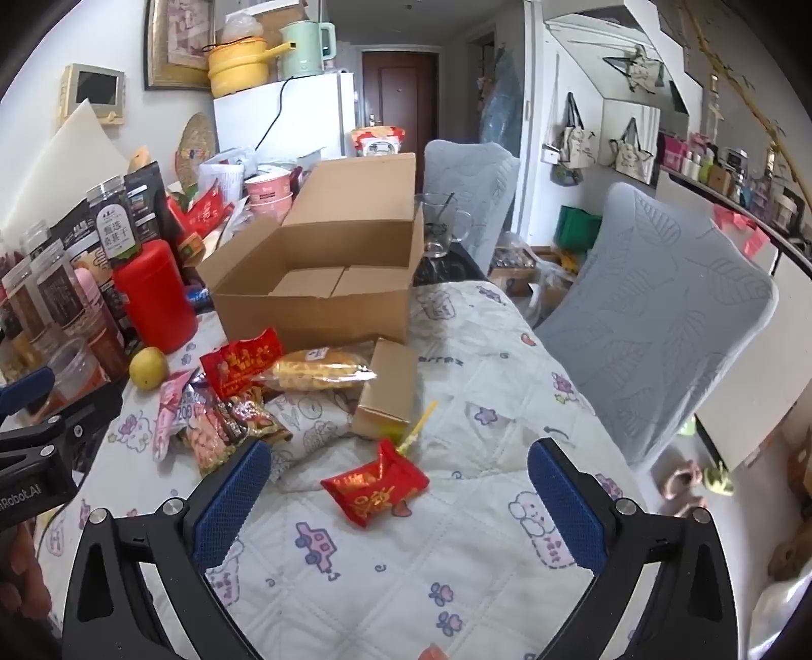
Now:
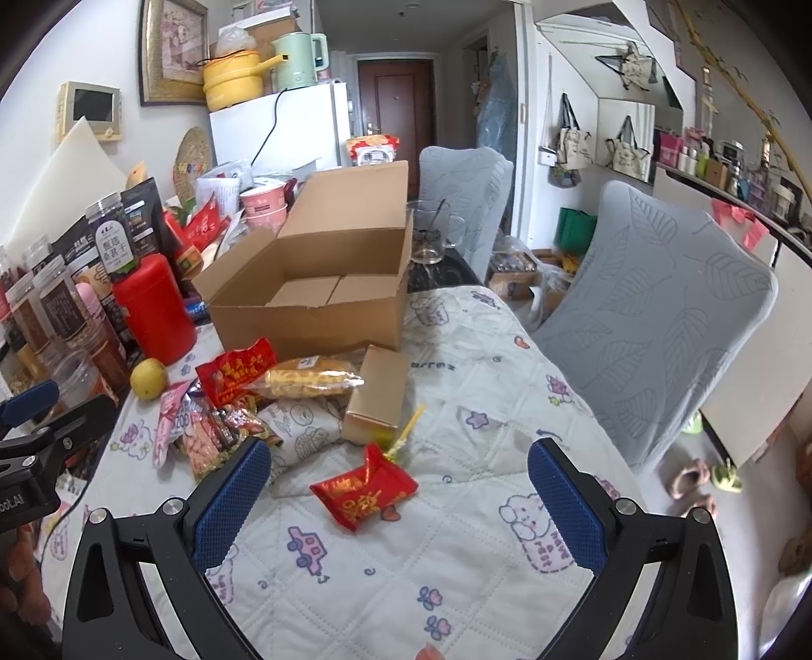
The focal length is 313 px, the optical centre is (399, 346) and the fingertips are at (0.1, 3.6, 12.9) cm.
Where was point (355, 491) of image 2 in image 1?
[368, 486]
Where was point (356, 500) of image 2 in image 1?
[369, 496]
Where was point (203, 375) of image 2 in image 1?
[208, 366]
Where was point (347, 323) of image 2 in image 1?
[353, 315]
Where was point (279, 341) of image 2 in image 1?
[285, 332]
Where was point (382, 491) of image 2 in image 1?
[395, 487]
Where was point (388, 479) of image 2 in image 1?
[401, 474]
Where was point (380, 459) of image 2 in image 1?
[393, 454]
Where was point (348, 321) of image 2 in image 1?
[355, 313]
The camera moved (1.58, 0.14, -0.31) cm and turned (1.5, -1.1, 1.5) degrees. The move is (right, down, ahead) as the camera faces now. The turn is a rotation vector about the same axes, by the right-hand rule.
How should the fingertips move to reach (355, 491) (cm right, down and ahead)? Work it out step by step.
In image 1: (368, 486)
Lens distortion: small
Without the rotation = (368, 486) rotated by (-1.5, 1.1, -1.5) degrees = (378, 496)
Parallax in x = 378 - 355 = 23 px
Pixels from centre = 378 - 399 = -21 px
Depth = (focal length * move right - pixels from centre * move ahead) / parallax = (313 * 1.58 - (-21) * (-0.31)) / 23 = (494.54 - 6.51) / 23 = 488.03 / 23 = 21.2 cm
Right of the camera ~ -3.3 cm
Down from the camera ~ 10.6 cm
From the fingertips = (right, down, depth) - fingertips = (-3.3, 10.6, 21.2) - (0.1, 3.6, 12.9) = (-3.4, 7.0, 8.3) cm
Between the fingers? no
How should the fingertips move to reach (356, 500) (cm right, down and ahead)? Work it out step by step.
In image 1: (369, 496)
Lens distortion: too large to triangulate
Depth by eye ~ 20.6 cm
Right of the camera ~ -3.1 cm
Down from the camera ~ 11.1 cm
From the fingertips = (right, down, depth) - fingertips = (-3.1, 11.1, 20.6) - (0.1, 3.6, 12.9) = (-3.2, 7.5, 7.7) cm
Between the fingers? no
